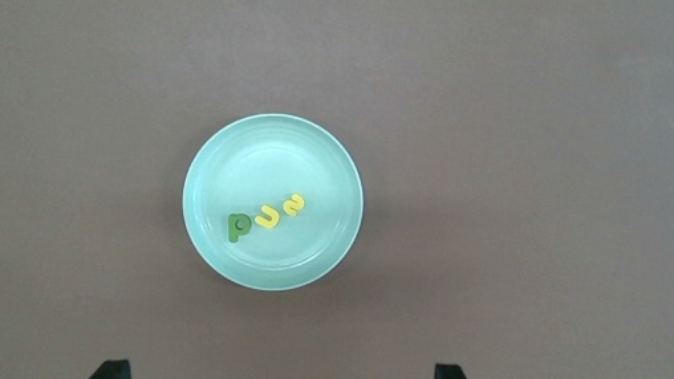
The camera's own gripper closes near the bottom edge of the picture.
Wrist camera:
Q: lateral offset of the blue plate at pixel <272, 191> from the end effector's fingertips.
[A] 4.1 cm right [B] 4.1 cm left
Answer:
[B]
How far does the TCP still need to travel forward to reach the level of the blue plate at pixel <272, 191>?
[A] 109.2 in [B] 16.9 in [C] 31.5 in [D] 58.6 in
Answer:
[B]
